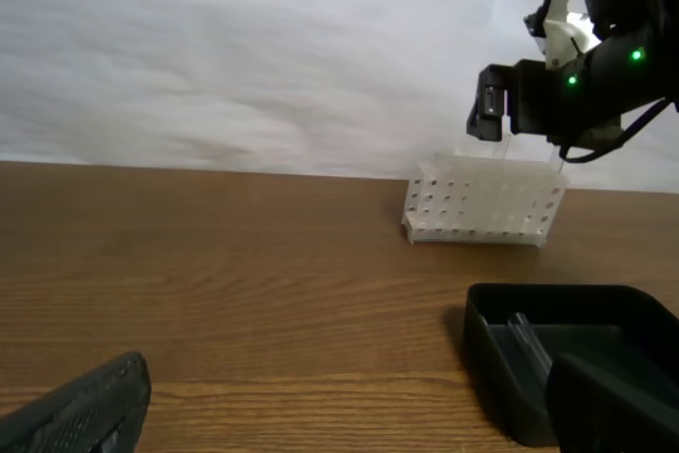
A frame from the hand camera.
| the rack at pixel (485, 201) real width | 10.4 cm |
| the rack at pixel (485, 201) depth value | 48.5 cm |
